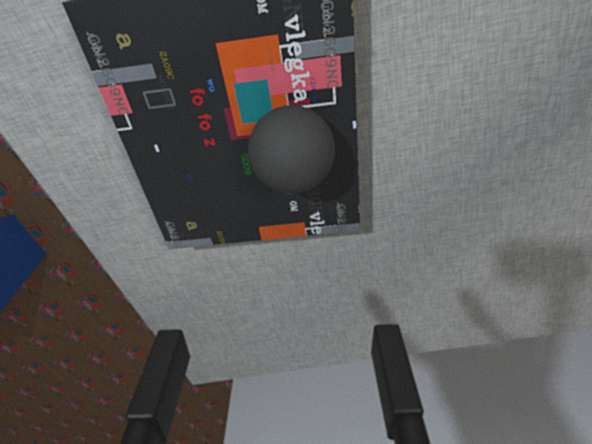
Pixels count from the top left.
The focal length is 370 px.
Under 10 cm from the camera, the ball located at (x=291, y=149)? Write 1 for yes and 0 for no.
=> 0
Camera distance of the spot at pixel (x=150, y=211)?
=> The spot at pixel (x=150, y=211) has a depth from the camera of 35.1 cm.
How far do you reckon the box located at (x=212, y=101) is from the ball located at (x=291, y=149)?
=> Measured point to point, the box located at (x=212, y=101) and the ball located at (x=291, y=149) are 7.7 cm apart.
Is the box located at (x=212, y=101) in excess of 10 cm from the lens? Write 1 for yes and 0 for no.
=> 1
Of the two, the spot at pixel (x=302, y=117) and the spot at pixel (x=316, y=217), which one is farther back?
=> Ranking the spot at pixel (x=302, y=117) and the spot at pixel (x=316, y=217) by depth, the farther comes out as the spot at pixel (x=316, y=217).
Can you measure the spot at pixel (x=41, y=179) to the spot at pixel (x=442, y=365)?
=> Straight-line distance, the spot at pixel (x=41, y=179) to the spot at pixel (x=442, y=365): 62.1 cm.
